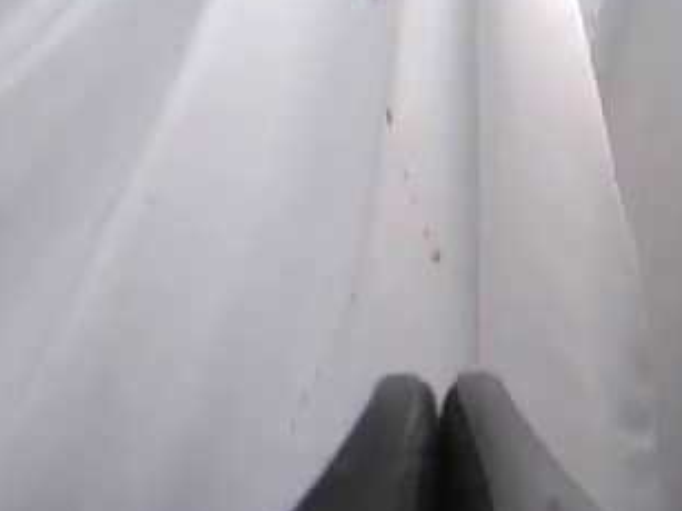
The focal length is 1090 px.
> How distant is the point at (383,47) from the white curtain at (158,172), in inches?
A string stretched from the white curtain at (158,172) to the point at (383,47) would measure 7.9 inches.
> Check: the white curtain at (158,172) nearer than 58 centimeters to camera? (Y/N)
N
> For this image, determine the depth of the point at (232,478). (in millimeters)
The point at (232,478) lies at roughly 881 millimeters from the camera.
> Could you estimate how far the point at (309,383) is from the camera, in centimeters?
Relative to the camera, the point at (309,383) sits at a depth of 85.3 centimeters.
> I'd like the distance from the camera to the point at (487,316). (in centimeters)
The camera is separated from the point at (487,316) by 81.6 centimeters.
